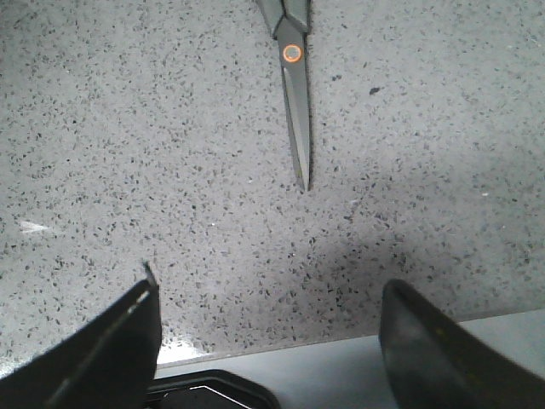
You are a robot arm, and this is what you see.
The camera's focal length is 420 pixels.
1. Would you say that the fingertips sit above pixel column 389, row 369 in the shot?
Yes.
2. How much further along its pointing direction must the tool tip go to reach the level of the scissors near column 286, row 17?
About 6.9 inches.
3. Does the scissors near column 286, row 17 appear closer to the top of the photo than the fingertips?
Yes.
